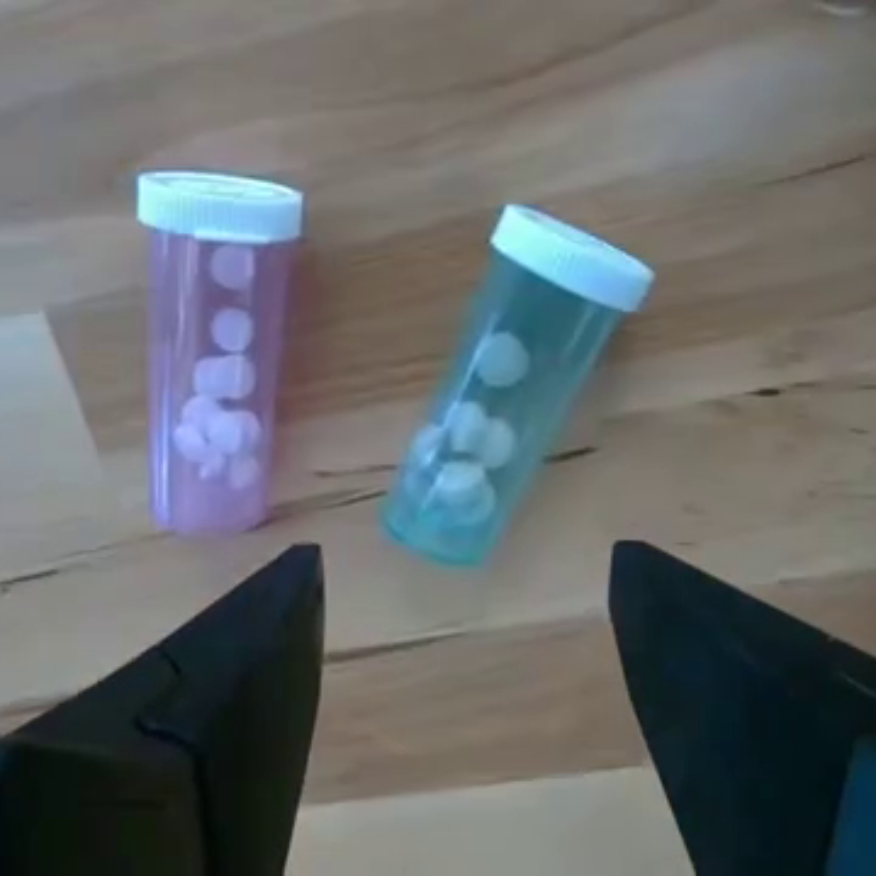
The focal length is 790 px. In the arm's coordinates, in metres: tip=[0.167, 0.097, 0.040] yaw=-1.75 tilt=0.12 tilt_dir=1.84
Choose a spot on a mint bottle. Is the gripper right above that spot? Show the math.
Mint bottle: pixel (509, 380)
Where the gripper would land: (486, 450)
Error right in the picture ≈ 0.004 m
Error up in the picture ≈ 0.014 m
Picture right, in the arm's axes = (cos(yaw), sin(yaw)) = (cos(-1.75), sin(-1.75)) = (-0.178, -0.984)
Picture up, in the arm's axes = (-sin(yaw), cos(yaw)) = (0.984, -0.178)
Move = error right × picture right + error up × picture up = 0.004 × (-0.178, -0.984) + 0.014 × (0.984, -0.178) = (0.013, -0.006) m
New position = tip + move = (0.167, 0.097) + (0.013, -0.006) = (0.180, 0.091) m
Distance to move = √(0.013² + (-0.006)²) = 0.014 m
Lined up (within 0.02 m)? 0.014 < 0.02, so yes
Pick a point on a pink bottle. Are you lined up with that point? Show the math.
Pink bottle: pixel (210, 346)
Where the gripper would land: (486, 450)
Error right in the picture ≈ -0.049 m
Error up in the picture ≈ 0.020 m
Picture right, in the arm's axes = (cos(yaw), sin(yaw)) = (cos(-1.75), sin(-1.75)) = (-0.178, -0.984)
Picture up, in the arm's axes = (-sin(yaw), cos(yaw)) = (0.984, -0.178)
Move = error right × picture right + error up × picture up = -0.049 × (-0.178, -0.984) + 0.020 × (0.984, -0.178) = (0.028, 0.045) m
New position = tip + move = (0.167, 0.097) + (0.028, 0.045) = (0.195, 0.142) m
Distance to move = √(0.028² + 0.045²) = 0.053 m
Lined up (within 0.02 m)? 0.053 ≥ 0.02, so no
